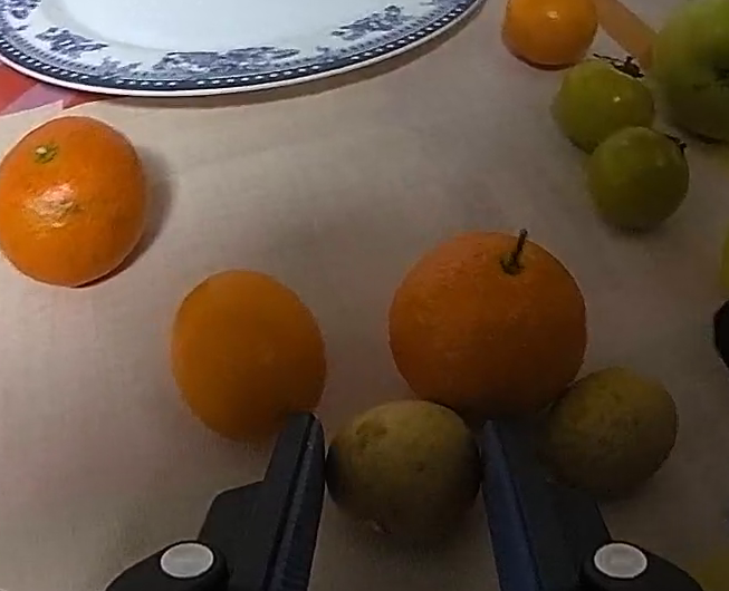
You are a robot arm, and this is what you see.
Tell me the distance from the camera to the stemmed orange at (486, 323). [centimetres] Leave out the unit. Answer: 12.6
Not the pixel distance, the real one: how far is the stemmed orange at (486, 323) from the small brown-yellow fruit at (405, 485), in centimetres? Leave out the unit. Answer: 3.4
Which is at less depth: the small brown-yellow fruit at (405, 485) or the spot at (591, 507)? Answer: spot at (591, 507)
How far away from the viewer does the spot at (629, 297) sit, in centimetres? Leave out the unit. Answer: 16.9
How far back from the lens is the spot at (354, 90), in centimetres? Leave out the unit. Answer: 21.1
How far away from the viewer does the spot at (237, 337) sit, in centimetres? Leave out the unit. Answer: 13.0
